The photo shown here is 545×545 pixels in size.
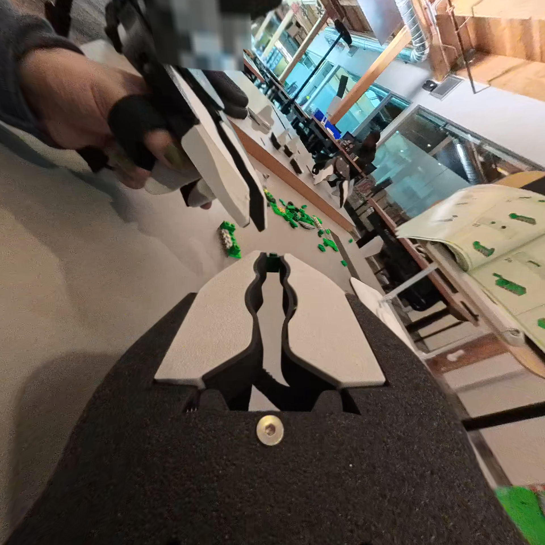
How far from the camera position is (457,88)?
4.282 metres

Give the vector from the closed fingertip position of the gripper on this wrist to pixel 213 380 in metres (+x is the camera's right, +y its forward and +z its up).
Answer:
(-0.016, -0.080, -0.040)

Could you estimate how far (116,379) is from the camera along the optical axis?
0.205 ft

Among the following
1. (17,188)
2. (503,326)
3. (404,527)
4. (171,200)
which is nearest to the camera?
(404,527)

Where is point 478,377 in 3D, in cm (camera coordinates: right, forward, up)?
(251.5, 278.9, -128.3)

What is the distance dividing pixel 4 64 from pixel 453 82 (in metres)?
6.572

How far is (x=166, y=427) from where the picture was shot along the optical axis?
0.162 ft

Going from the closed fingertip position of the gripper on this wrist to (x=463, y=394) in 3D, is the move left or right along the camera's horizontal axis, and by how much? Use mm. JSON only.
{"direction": "right", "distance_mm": 2430}

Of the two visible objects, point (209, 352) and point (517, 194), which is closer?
point (209, 352)

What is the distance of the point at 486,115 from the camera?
147.13 inches

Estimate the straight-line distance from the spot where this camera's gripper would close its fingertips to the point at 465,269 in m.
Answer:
0.410

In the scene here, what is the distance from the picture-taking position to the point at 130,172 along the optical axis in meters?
0.167

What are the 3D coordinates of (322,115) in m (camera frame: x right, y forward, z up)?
(0.795, 3.606, 2.469)

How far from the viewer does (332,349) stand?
72 millimetres

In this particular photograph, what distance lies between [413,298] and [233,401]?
254.6cm

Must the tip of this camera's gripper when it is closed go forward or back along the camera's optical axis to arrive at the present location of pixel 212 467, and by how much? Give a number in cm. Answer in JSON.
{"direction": "back", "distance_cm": 9.9}

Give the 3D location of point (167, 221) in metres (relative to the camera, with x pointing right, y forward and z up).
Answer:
(-0.104, 0.225, 0.050)

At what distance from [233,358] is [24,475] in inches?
4.01

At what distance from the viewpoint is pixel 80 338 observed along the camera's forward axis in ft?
0.411

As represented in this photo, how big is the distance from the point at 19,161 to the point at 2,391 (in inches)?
6.17

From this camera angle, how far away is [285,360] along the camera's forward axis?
0.072 meters

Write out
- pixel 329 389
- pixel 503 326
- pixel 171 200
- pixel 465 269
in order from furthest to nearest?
pixel 465 269, pixel 503 326, pixel 171 200, pixel 329 389

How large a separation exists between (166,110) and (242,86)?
1.091 metres

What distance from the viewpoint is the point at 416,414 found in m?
0.056

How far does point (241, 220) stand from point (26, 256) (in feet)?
0.408

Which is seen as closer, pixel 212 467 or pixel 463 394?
pixel 212 467

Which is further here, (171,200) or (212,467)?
(171,200)
